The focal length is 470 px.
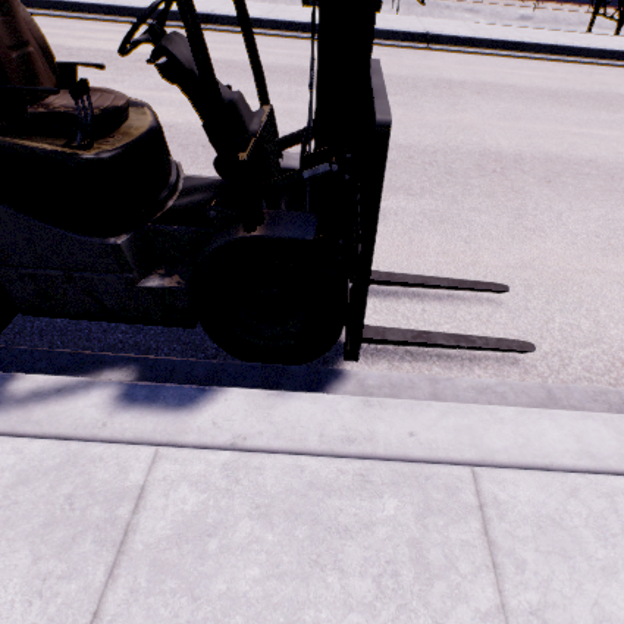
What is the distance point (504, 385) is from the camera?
8.07ft

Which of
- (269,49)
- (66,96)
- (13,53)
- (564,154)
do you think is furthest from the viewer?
(269,49)

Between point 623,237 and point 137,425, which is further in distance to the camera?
point 623,237

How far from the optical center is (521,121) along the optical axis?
22.5 feet

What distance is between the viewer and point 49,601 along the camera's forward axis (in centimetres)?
139

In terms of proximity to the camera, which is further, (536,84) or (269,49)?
(269,49)

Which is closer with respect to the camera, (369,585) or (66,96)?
(369,585)

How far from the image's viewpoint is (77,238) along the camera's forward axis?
7.40ft

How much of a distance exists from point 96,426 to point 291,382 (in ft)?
3.05

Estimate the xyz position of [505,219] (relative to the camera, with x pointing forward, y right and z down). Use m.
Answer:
(4.26, 1.77, -0.82)

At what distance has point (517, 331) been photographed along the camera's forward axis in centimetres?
296

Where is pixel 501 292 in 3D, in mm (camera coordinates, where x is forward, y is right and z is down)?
(3180, 1308, -119)

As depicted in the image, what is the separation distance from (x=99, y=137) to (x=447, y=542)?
2.29m

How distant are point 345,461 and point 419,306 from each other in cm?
158

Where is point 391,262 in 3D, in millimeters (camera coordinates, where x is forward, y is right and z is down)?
(3578, 612, -362)

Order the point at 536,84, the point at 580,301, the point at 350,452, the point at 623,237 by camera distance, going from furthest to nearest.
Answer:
1. the point at 536,84
2. the point at 623,237
3. the point at 580,301
4. the point at 350,452

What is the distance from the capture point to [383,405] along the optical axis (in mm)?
2028

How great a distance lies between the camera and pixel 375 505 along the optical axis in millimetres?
1665

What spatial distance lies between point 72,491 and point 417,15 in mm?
20012

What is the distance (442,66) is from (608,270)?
748 centimetres

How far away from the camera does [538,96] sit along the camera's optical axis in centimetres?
813

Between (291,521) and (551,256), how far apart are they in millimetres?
3180

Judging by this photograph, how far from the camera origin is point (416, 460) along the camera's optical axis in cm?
182
